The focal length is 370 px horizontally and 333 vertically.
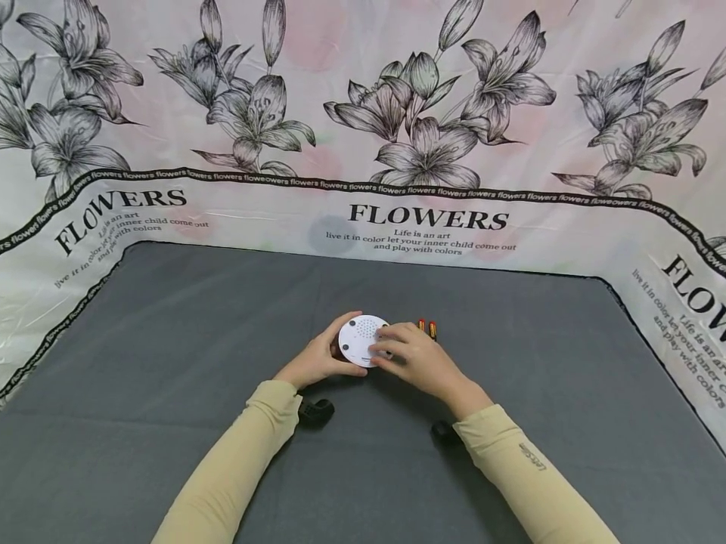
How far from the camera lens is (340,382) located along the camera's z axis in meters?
0.567

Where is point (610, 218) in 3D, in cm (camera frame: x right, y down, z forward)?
(45.8, -11.0, 72.5)

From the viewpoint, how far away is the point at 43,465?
0.429 m

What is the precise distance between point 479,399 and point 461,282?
0.373 meters

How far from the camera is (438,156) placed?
640mm

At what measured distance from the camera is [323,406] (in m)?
0.509

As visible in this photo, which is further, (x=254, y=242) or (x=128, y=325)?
(x=254, y=242)

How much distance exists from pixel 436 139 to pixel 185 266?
55.8cm

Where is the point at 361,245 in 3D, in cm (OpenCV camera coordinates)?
(-0.5, -6.2, 78.0)

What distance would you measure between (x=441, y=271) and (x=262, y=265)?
15.39 inches

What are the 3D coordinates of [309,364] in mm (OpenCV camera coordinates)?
(-76, 145, 513)

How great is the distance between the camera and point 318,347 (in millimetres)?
536

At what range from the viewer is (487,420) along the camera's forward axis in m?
0.439

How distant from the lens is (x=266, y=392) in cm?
47.2

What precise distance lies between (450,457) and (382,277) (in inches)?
15.85

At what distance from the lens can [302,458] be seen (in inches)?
18.59

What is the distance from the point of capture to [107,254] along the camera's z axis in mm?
666

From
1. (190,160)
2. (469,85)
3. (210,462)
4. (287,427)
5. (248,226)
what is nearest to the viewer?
(210,462)

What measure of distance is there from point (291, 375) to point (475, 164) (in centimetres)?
49.4

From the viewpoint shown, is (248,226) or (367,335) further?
(248,226)

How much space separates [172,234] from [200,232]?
7.5 cm

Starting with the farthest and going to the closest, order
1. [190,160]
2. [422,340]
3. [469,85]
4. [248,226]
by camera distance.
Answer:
[248,226] → [190,160] → [469,85] → [422,340]

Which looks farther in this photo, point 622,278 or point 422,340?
point 622,278
